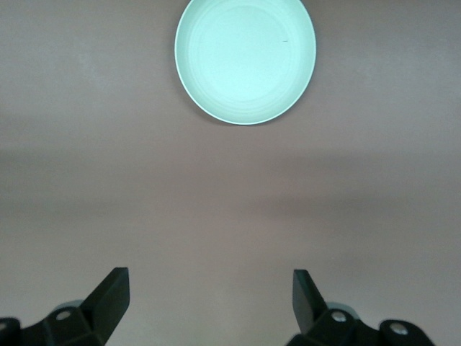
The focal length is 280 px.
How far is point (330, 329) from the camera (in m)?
0.098
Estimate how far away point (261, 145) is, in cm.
50.5
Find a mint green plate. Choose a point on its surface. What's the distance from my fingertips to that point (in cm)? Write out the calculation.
Where the fingertips would meet: at (213, 275), depth ≈ 16.4 cm
Mint green plate: at (245, 52), depth ≈ 46.2 cm
Forward = object depth − fingertip depth = 46.2 − 16.4 = 29.8 cm
Right of the fingertips ≈ 3.3 cm
Down from the fingertips ≈ -26.2 cm
Total distance = √(forward² + right² + down²) = √(29.8² + 3.3² + (-26.2)²) = 39.8 cm
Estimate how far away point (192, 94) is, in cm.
46.3
